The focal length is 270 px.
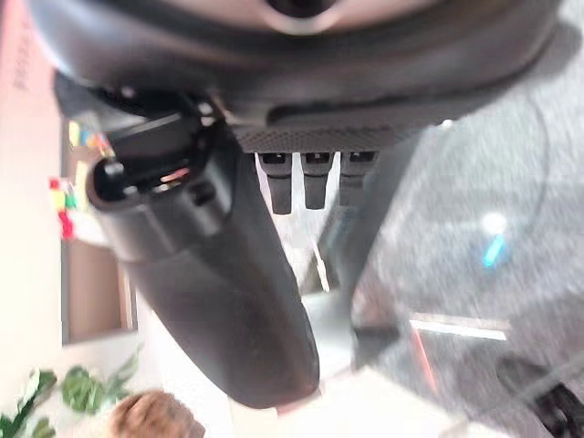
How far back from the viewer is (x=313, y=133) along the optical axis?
6.9 cm

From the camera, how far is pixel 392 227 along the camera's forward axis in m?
0.674

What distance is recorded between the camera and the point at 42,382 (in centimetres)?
99.4

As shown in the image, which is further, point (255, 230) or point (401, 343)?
point (401, 343)

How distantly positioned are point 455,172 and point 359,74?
0.624 m

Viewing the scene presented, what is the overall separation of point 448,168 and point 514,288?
25.9 centimetres

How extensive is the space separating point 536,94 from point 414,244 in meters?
0.338

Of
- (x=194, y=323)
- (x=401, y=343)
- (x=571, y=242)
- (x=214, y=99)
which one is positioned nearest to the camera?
(x=214, y=99)

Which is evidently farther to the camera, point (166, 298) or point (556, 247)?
point (556, 247)

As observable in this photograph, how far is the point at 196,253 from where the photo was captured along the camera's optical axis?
61mm

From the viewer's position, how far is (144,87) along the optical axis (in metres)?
0.050

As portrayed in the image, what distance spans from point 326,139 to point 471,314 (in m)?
0.610

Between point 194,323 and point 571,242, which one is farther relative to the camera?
point 571,242

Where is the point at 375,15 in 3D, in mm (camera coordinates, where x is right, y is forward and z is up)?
(13, 41, 31)

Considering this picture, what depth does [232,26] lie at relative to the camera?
0.136 feet

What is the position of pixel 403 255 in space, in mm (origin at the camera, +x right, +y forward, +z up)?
(269, 651, -68)

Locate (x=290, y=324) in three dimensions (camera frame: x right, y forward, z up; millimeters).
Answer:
(0, 89, -32)

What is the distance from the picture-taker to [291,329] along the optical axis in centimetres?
9.0

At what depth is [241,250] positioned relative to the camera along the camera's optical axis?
0.066 m

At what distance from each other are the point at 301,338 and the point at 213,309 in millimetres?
39

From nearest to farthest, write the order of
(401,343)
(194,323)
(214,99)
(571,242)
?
(214,99), (194,323), (571,242), (401,343)

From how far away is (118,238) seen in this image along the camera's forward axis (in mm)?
58

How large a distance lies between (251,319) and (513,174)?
602 millimetres
